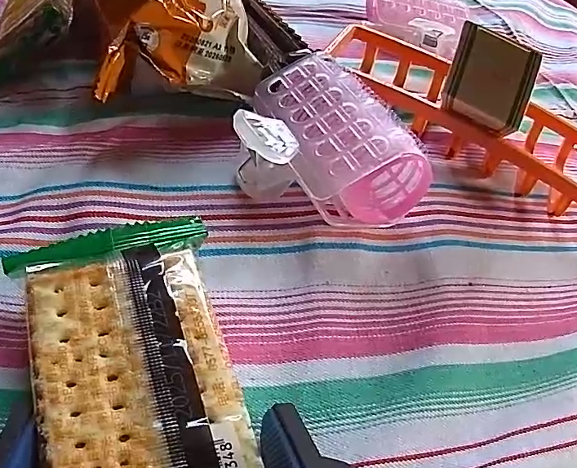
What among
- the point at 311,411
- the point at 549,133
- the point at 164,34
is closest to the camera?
the point at 311,411

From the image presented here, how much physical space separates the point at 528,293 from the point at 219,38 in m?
0.153

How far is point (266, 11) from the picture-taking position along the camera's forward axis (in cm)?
23.3

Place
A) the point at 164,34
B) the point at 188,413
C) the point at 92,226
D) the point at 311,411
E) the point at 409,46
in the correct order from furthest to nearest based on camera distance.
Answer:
1. the point at 409,46
2. the point at 164,34
3. the point at 92,226
4. the point at 311,411
5. the point at 188,413

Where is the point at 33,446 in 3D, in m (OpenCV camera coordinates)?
(-0.053, 0.046, 0.090)

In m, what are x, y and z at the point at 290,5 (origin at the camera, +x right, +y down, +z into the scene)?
(0.009, -0.146, 0.301)

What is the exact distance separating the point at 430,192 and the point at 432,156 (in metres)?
0.027

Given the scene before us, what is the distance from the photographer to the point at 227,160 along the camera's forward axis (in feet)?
0.618

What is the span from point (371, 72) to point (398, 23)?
0.048m

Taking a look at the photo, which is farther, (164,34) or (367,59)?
(367,59)

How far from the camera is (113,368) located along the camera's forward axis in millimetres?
106

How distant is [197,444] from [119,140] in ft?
0.426

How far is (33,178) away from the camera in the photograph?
16.7 centimetres

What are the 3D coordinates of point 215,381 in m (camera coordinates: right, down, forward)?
(-0.016, 0.034, 0.110)

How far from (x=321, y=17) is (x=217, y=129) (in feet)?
0.462

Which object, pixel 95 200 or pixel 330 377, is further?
pixel 95 200

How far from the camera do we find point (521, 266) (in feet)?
0.582

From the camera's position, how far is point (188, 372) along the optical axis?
108 millimetres

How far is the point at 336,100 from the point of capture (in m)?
0.171

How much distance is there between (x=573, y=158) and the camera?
242 millimetres

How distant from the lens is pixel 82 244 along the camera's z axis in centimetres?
12.8

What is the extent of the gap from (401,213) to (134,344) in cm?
10.2

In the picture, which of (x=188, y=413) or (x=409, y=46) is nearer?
(x=188, y=413)
